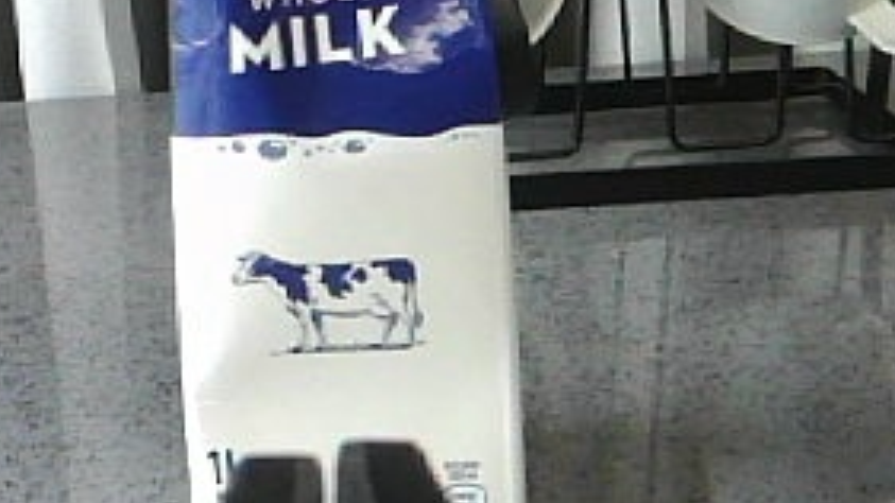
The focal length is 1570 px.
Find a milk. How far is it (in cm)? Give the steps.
Location: (329, 138)
Opposite edges: (175, 125), (497, 108)
Size in the image = sqrt((497 - 175)^2 + (125 - 108)^2) = 322 px
True size: about 6.4 cm
Depth = focal length * true size / size in the image = 1570 * 6.4 / 322 = 31.2 cm
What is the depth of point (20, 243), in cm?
58.3
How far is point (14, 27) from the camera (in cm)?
81.2
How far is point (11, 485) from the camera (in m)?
0.407
